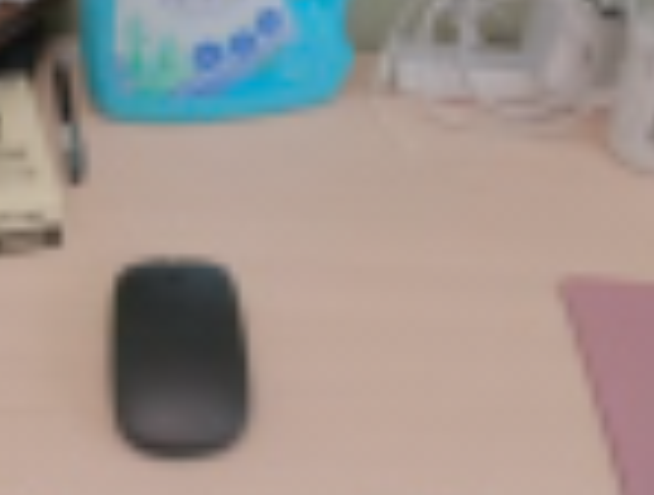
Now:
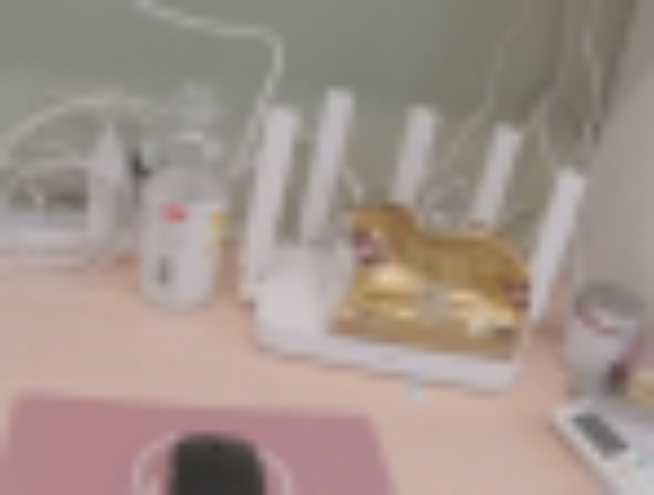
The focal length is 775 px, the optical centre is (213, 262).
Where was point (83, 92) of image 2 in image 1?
out of view
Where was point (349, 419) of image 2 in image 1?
out of view
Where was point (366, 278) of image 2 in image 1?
out of view
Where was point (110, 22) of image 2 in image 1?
out of view
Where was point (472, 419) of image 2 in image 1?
out of view
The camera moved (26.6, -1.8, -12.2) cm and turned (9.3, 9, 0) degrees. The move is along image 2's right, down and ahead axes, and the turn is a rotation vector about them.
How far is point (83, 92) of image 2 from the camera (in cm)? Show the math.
Same point in image 1: out of view, so can't triangulate
Depth ≈ 69.5 cm
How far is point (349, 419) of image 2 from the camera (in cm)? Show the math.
Same point in image 1: out of view, so can't triangulate
Depth ≈ 56.3 cm
